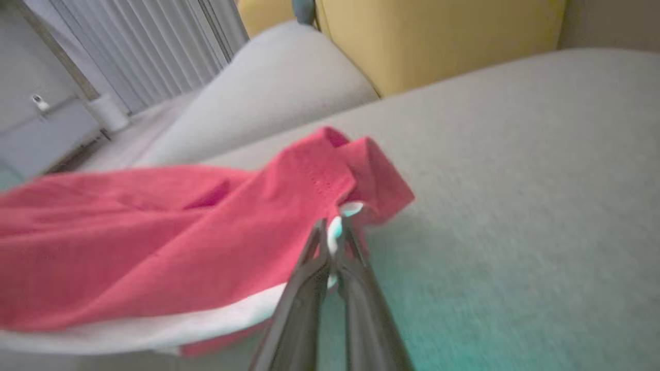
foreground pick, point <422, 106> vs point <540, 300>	point <540, 300>
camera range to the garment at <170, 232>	13.1cm
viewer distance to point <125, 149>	210.4cm
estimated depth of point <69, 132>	212.2cm
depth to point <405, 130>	24.6cm
